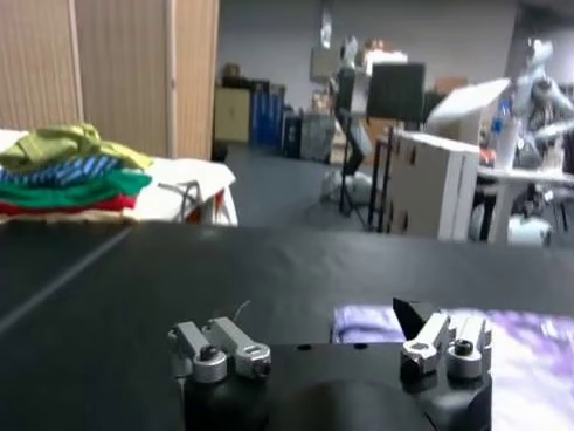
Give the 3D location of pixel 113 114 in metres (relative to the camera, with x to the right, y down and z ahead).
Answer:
(-0.918, -0.538, 2.095)

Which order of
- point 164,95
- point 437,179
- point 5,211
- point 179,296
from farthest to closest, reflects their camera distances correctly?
point 164,95 → point 437,179 → point 5,211 → point 179,296

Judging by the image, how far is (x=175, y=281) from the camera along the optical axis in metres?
0.46

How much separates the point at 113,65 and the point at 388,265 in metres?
2.01

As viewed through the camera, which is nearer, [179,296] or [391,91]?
[179,296]

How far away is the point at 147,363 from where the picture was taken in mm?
326

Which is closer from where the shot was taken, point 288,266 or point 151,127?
point 288,266

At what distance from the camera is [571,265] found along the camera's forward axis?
524mm

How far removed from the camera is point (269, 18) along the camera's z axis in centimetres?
618.8

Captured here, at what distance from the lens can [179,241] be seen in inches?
22.43

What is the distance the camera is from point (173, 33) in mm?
1977

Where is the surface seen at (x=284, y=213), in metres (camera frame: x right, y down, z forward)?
(-0.014, -0.015, 3.270)

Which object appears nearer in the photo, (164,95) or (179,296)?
(179,296)

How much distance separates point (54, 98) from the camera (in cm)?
202.6

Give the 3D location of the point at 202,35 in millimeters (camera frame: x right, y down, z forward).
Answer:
(-505, -1083, 2348)

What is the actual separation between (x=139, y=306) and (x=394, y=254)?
13.28 inches

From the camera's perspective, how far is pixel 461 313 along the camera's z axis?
40.5 centimetres

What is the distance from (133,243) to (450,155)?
109.8 centimetres

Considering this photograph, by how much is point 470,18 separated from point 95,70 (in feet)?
18.19

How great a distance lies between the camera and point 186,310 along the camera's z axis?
1.320 feet

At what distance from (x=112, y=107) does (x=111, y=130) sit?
4.88 inches

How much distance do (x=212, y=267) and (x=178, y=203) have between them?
0.32 metres

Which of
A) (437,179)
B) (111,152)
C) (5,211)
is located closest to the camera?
(5,211)
